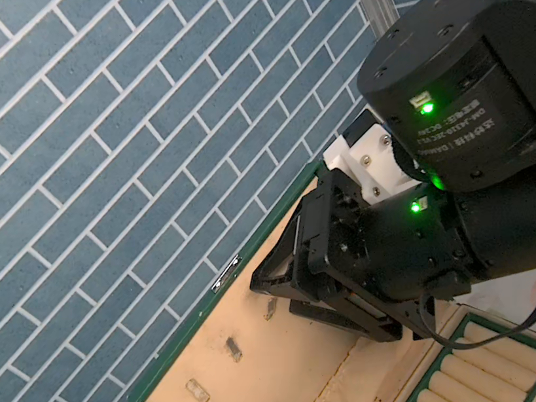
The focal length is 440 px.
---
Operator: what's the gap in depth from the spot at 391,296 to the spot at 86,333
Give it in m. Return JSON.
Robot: {"estimate_m": 0.335}
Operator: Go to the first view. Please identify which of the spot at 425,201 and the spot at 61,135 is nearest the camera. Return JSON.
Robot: {"estimate": "spot at 425,201"}
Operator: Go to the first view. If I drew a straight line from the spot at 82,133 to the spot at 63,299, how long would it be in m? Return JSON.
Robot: {"estimate_m": 0.200}
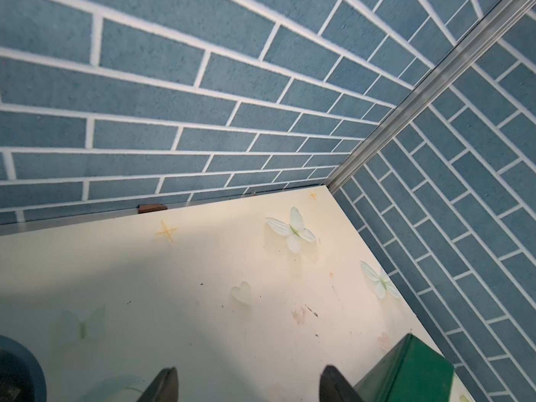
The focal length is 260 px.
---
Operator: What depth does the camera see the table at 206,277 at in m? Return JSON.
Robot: {"estimate_m": 0.338}
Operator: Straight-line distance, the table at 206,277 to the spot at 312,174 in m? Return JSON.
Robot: {"estimate_m": 0.364}
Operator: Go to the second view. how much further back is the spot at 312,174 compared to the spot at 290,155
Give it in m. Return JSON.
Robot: {"estimate_m": 0.135}
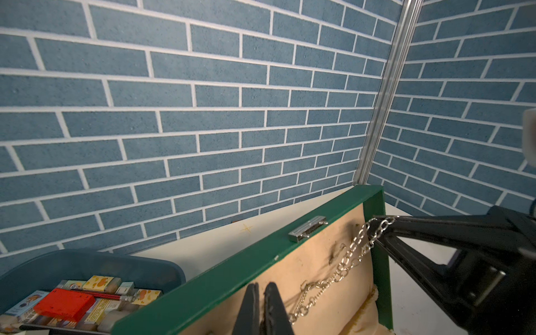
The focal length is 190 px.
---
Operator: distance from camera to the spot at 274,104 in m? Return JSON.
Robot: {"estimate_m": 0.414}
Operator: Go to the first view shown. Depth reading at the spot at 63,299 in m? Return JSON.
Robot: {"estimate_m": 0.542}
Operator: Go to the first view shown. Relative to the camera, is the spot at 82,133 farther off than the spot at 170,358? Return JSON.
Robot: {"estimate": true}
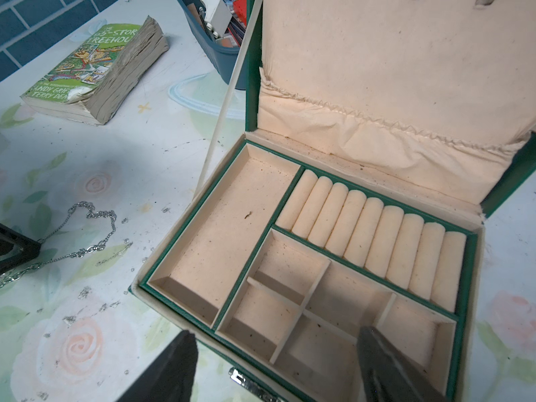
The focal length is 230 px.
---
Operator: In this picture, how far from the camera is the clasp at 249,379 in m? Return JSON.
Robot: {"estimate_m": 0.151}
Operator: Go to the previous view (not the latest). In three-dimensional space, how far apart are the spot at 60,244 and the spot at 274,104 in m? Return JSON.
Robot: {"estimate_m": 0.449}
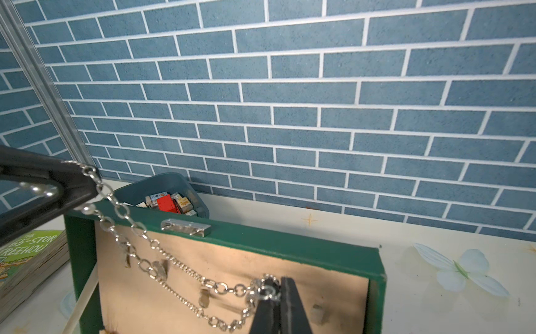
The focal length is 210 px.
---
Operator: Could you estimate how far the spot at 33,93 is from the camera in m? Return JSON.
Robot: {"estimate_m": 0.563}
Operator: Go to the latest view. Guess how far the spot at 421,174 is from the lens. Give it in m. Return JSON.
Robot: {"estimate_m": 0.372}
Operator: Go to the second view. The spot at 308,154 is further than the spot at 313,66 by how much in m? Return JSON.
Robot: {"estimate_m": 0.190}
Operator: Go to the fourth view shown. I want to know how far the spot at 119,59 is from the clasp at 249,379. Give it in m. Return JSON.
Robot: {"estimate_m": 0.424}
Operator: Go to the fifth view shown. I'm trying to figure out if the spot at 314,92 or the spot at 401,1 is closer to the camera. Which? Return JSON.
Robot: {"estimate": "spot at 401,1"}
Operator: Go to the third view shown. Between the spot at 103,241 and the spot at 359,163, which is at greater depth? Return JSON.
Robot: {"estimate": "spot at 359,163"}
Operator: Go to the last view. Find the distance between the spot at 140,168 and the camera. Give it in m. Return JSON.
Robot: {"estimate_m": 0.630}
